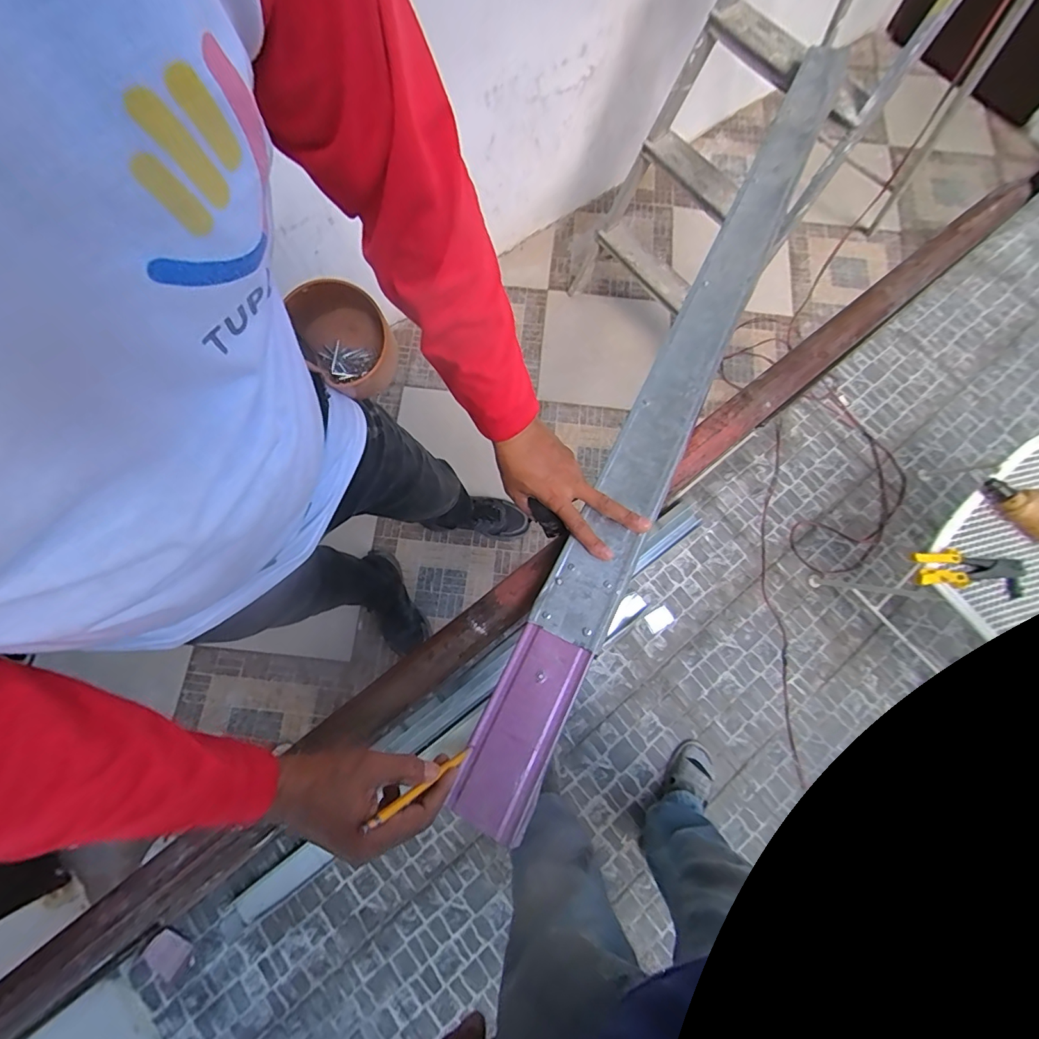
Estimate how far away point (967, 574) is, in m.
0.95
